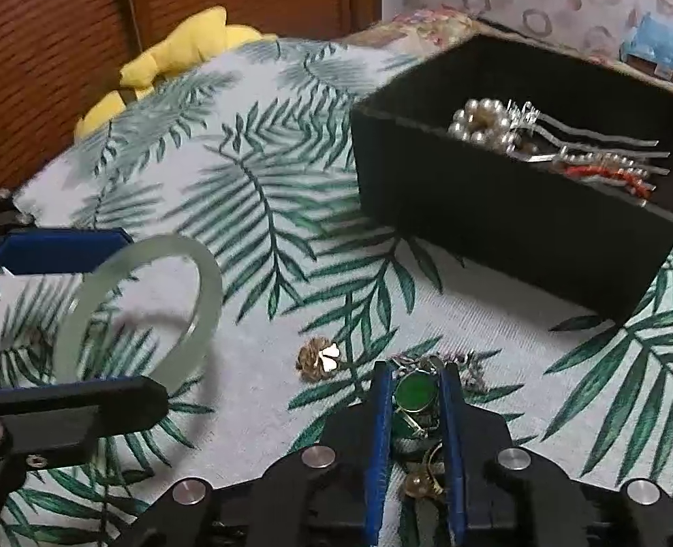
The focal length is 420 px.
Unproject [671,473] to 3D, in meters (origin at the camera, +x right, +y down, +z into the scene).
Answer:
(0.109, 0.070, 0.095)

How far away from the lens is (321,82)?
310 mm

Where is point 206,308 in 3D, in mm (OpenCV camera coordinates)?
(-39, 10, 121)

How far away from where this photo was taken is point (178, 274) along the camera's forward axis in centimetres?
19.0

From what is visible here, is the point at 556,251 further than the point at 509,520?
Yes

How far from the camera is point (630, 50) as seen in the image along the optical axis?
1306 millimetres

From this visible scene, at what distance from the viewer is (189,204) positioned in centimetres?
22.5

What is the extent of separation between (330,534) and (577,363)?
0.111 m

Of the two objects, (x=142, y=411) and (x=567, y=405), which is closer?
(x=142, y=411)

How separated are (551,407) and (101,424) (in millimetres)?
137

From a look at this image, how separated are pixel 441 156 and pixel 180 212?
14.7 cm

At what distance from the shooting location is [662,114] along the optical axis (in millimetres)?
163

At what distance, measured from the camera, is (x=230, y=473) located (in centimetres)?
12.6

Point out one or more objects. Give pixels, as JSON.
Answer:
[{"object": "green-stone ring", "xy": [416, 393]}]

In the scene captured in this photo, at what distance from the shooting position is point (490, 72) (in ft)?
0.719

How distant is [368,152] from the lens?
6.42 inches

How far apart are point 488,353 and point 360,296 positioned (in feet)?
0.179

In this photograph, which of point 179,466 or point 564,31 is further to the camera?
point 564,31
